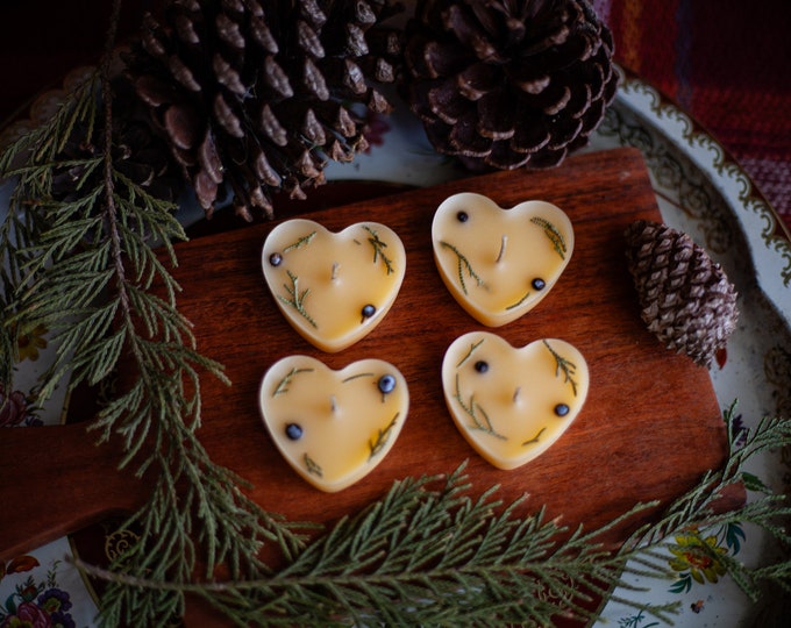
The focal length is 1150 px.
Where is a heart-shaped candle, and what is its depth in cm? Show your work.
Pixel: (513, 394)
Edge pixels: (443, 389), (584, 399)
Size in the image = √((584 - 443)² + (399 - 389)²) = 141 px
Physical size ≈ 5.0 cm
Distance from the camera = focal length · physical size / size in the image = 1150 · 5.0 / 141 = 40.8 cm
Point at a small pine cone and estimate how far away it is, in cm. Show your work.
Pixel: (681, 291)
Edge pixels: (638, 221), (717, 350)
Size in the image = √((717 - 638)² + (350 - 221)²) = 151 px
Physical size ≈ 5.3 cm
Distance from the camera = focal length · physical size / size in the image = 1150 · 5.3 / 151 = 40.4 cm
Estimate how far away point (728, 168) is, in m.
0.458
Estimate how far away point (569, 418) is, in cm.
40.4
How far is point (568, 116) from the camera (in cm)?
40.4
